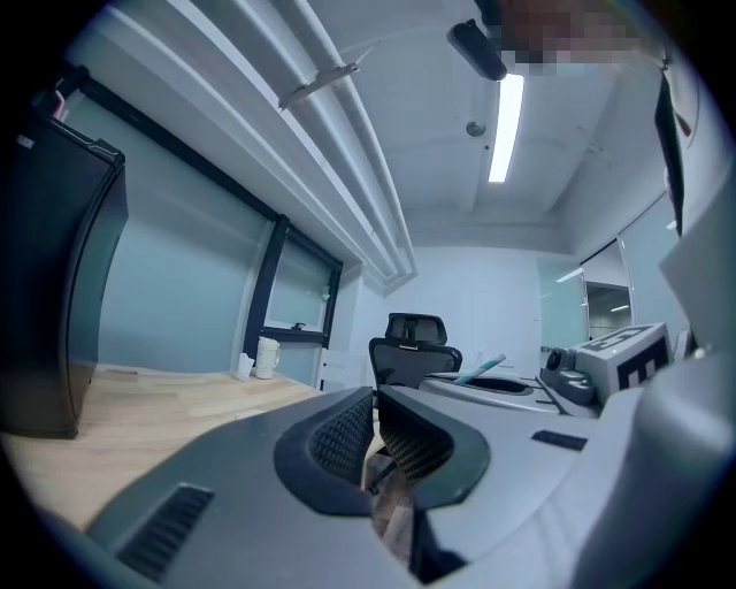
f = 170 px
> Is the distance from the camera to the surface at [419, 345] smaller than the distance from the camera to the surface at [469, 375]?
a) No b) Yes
a)
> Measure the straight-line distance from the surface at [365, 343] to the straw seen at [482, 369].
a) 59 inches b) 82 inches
b)
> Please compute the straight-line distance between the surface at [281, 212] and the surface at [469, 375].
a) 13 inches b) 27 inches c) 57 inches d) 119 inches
c)
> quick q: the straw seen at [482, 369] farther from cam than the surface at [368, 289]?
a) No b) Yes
a)
